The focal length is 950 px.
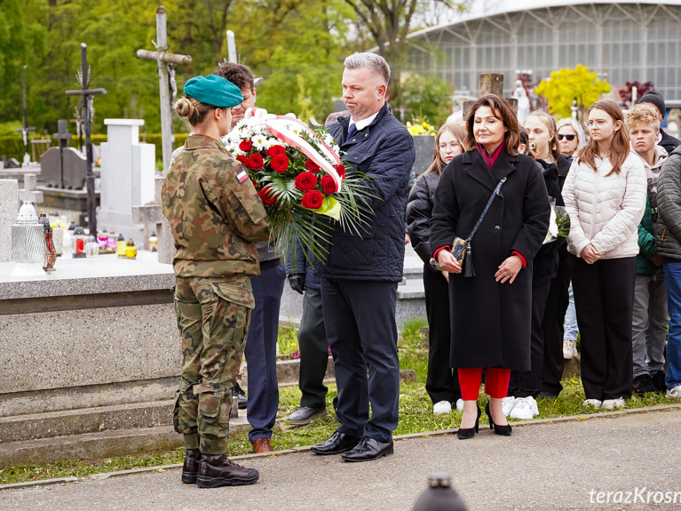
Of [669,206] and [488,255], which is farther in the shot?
[669,206]

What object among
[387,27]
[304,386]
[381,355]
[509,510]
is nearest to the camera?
[509,510]

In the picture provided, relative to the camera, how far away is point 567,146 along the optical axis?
736cm

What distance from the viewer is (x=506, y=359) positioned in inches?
216

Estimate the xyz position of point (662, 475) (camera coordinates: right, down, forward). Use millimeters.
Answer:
(1645, 1124, 4848)

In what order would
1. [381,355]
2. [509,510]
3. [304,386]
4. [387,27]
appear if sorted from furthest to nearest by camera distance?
[387,27] > [304,386] > [381,355] > [509,510]

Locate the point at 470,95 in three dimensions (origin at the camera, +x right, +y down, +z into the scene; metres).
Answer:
(9.24, -11.39, 67.69)

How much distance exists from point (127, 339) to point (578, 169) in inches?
127

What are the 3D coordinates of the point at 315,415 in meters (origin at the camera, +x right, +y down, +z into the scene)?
(-0.17, 1.06, 6.31)

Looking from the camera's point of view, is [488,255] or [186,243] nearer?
[186,243]

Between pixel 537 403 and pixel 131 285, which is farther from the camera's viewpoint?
pixel 537 403

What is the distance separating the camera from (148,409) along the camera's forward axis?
564cm

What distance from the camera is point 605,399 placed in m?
6.49

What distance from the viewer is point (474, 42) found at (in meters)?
75.5

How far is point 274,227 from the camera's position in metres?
4.92

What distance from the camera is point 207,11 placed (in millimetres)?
47406

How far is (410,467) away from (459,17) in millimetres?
71048

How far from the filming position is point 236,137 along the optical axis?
487 centimetres

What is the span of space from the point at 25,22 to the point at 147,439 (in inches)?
2214

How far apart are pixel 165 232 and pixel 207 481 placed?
3.03 m

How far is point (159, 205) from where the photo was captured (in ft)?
34.4

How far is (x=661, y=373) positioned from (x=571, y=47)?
72473 mm

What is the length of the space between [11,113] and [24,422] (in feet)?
180
